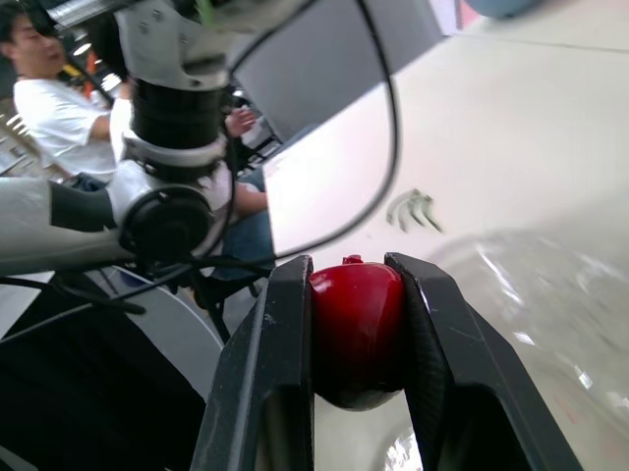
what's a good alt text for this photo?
a shiny red round object is held between two dark gripper jaws above a pale table, with a robot arm and a person in the background.
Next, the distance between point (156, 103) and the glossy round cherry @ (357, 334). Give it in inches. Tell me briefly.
8.3 inches or so.
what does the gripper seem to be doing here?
picking up or moving a round red item
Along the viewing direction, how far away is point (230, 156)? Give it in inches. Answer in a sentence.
I'd estimate 11.6 inches.
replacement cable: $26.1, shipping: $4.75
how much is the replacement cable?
$26.1
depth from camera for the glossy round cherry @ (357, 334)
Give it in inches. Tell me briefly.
About 2.9 inches from the camera.
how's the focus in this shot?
the background looks soft and blurry, while the jaws up close are a bit clearer.
